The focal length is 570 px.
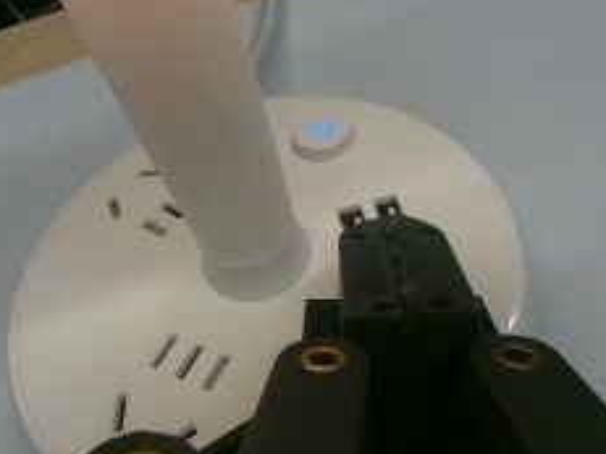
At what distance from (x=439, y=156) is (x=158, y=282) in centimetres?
7.3

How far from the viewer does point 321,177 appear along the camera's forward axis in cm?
14.1

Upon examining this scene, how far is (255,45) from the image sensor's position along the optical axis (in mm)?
236

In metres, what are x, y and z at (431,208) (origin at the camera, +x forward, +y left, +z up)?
(0.129, -0.030, 0.004)

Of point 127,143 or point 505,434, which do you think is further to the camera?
point 127,143

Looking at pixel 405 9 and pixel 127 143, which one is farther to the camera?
pixel 405 9

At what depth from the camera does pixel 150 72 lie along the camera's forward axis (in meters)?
0.082

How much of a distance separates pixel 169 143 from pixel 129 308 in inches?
1.86

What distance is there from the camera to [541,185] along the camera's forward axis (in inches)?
6.48

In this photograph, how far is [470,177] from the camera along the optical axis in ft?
0.438

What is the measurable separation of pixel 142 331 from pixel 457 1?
188 mm

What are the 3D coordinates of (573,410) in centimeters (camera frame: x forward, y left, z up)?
(5.8, -2.9, -2.0)

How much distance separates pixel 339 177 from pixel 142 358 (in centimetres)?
6.1

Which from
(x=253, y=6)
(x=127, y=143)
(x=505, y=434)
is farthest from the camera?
(x=253, y=6)

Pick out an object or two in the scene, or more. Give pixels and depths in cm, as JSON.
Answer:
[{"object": "lit button", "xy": [321, 135], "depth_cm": 14.7}]

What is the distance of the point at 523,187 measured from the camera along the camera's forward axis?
0.165 meters

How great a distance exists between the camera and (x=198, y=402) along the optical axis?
108mm

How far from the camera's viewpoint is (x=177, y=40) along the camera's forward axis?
0.257 feet
